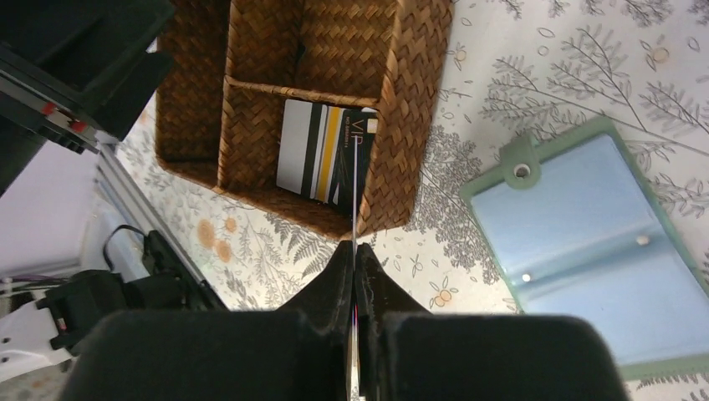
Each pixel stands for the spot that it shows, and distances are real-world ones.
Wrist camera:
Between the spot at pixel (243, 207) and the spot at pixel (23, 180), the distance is 42.6 cm.
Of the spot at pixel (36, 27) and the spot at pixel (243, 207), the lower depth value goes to the spot at pixel (36, 27).
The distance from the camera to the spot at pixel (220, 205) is 44.7 cm.
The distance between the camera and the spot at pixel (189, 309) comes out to 49.3 cm.
